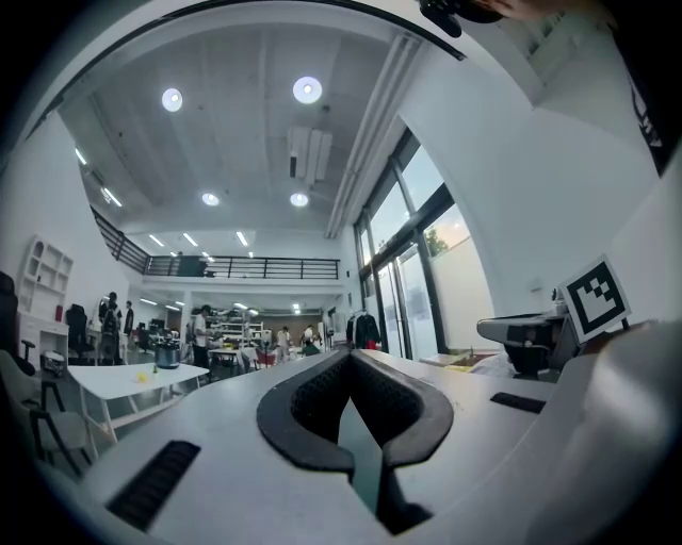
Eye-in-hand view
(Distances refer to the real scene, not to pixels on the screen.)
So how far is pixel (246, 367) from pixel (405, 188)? Around 4.23m
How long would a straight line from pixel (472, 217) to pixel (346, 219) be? Around 4.15m
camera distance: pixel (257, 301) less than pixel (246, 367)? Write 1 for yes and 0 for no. 0
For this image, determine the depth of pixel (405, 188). Around 2.74m
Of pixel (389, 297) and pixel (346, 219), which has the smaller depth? Pixel (389, 297)
